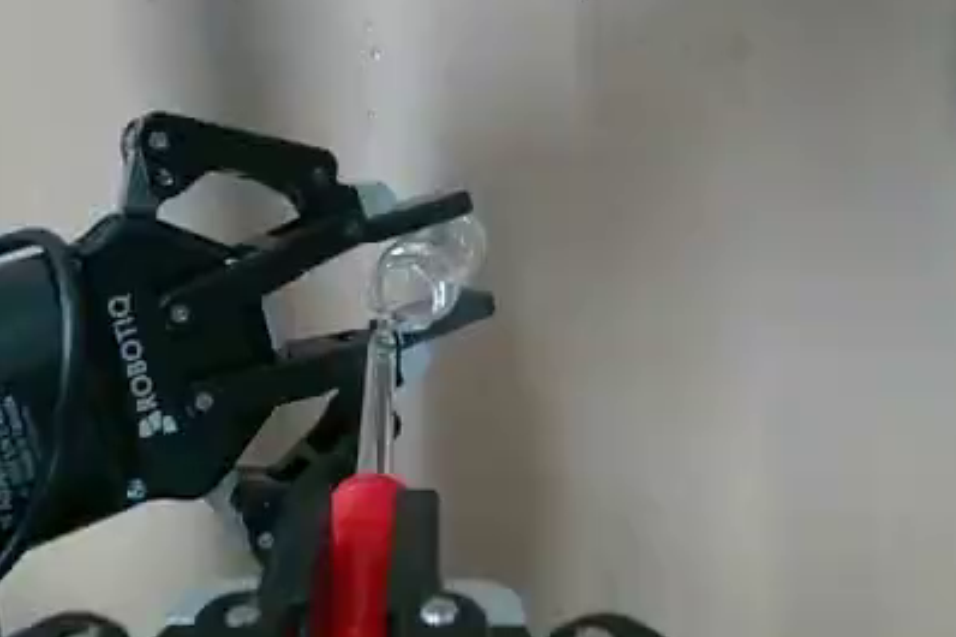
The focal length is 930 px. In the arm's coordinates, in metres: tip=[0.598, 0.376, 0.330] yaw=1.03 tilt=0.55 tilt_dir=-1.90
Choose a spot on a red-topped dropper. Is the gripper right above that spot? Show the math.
Red-topped dropper: at (356, 599)
Where the gripper would land: (765, 187)
Error right in the image ≈ 0.012 m (measured in the arm's xy plane; from this camera angle, the point appears left of the landing spot)
Error up in the image ≈ 0.005 m (measured in the arm's xy plane; from this camera angle, the point appears below the landing spot)
Image right, in the arm's axes = (cos(yaw), sin(yaw)) = (cos(1.03), sin(1.03)) = (0.515, 0.857)
Image up, in the arm's axes = (-sin(yaw), cos(yaw)) = (-0.857, 0.515)
Move = error right × image right + error up × image up = 0.012 × (0.515, 0.857) + 0.005 × (-0.857, 0.515) = (0.002, 0.013) m
Goal = tip + move = (0.598, 0.376) + (0.002, 0.013) = (0.600, 0.389) m
Distance to move = √(0.002² + 0.013²) = 0.013 m
Lined up (within 0.02 m)? 0.013 < 0.02, so yes
